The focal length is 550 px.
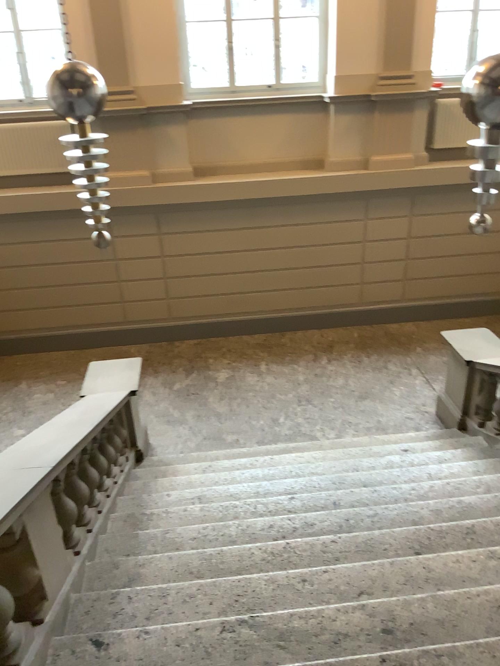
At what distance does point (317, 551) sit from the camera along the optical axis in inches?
121

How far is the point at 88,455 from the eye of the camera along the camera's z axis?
3.50 meters

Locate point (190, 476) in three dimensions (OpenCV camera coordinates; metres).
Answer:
(-0.48, 1.24, 4.56)

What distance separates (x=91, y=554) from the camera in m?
3.26

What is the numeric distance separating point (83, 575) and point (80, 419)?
94cm

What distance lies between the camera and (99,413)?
3705mm

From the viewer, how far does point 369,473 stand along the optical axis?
434 centimetres

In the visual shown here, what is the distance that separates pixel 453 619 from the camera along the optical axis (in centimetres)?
238

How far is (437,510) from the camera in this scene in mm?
3514

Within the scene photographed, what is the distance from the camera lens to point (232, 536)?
3.39m

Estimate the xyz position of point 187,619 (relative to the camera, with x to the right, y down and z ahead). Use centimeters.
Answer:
(-28, 132, 249)

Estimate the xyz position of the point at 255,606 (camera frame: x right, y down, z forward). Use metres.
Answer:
(0.03, 1.30, 2.56)

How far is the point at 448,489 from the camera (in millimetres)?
3861

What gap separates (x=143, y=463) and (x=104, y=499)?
1.00 m

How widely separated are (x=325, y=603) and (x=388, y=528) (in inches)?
35.5
